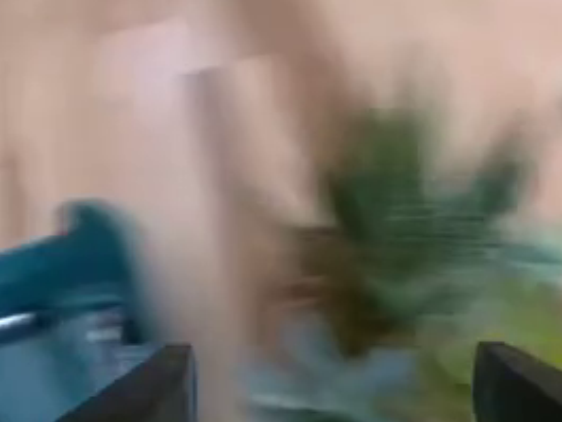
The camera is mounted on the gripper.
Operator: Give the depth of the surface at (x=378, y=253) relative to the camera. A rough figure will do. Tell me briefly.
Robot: The z-distance from the camera to the surface at (x=378, y=253) is 22 cm.
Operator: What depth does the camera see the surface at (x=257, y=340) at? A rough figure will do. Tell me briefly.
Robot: The camera sees the surface at (x=257, y=340) at a depth of 30 cm.
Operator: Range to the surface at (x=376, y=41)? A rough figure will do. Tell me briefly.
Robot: In this image, the depth of the surface at (x=376, y=41) is roughly 38 cm.
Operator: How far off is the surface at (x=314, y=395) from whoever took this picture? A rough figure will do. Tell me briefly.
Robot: Relative to the camera, the surface at (x=314, y=395) sits at a depth of 20 cm.
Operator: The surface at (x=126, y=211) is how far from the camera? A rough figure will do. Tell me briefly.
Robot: Along the camera's viewing axis, the surface at (x=126, y=211) is 34 cm out.
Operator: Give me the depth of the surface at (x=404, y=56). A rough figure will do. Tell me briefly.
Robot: The z-distance from the camera to the surface at (x=404, y=56) is 38 cm.
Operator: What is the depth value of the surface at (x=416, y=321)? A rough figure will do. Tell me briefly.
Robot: Relative to the camera, the surface at (x=416, y=321) sits at a depth of 21 cm.
